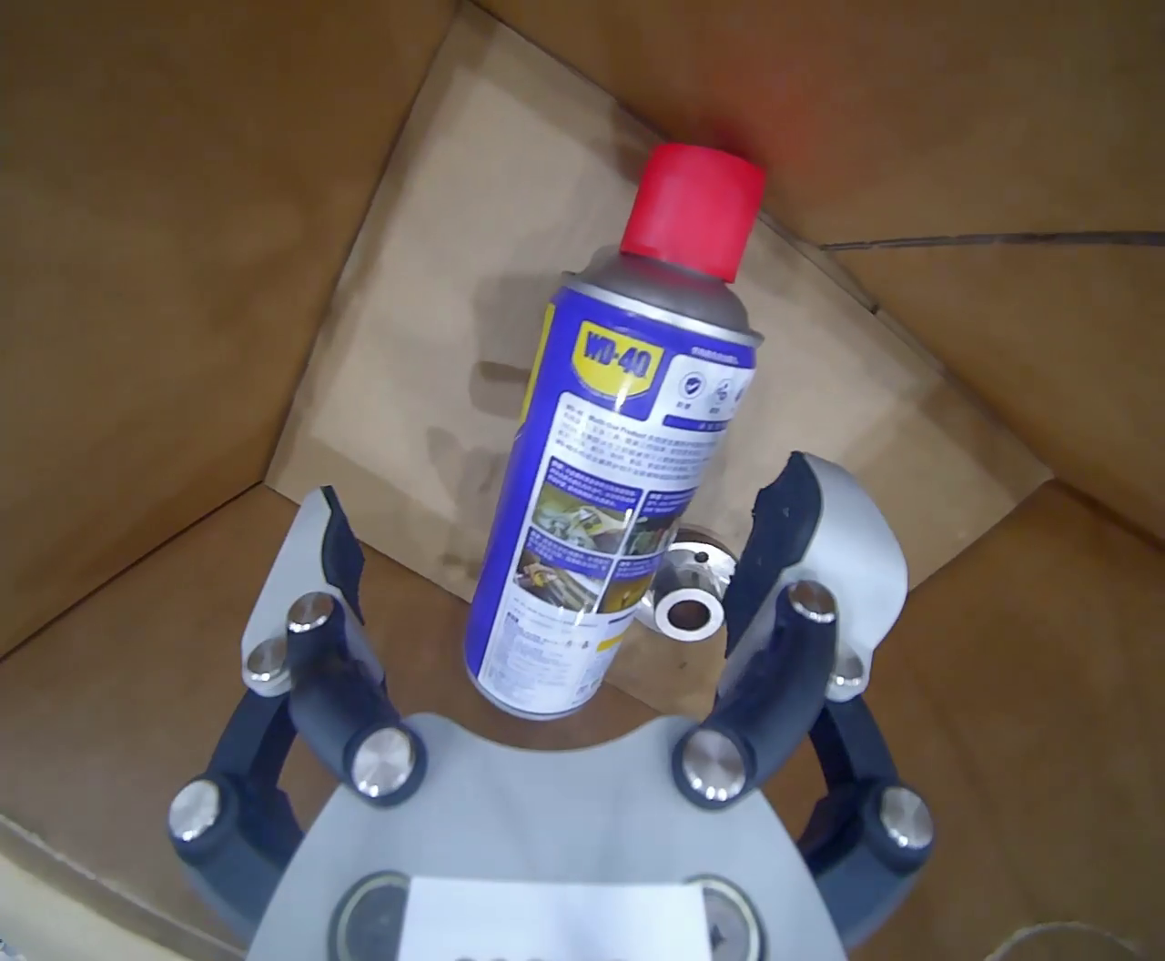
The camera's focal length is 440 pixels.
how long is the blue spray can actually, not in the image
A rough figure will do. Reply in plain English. Probably 20 centimetres.
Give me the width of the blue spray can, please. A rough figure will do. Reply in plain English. It's about 6 centimetres across.
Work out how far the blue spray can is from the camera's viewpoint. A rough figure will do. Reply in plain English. I'd estimate 12 centimetres.
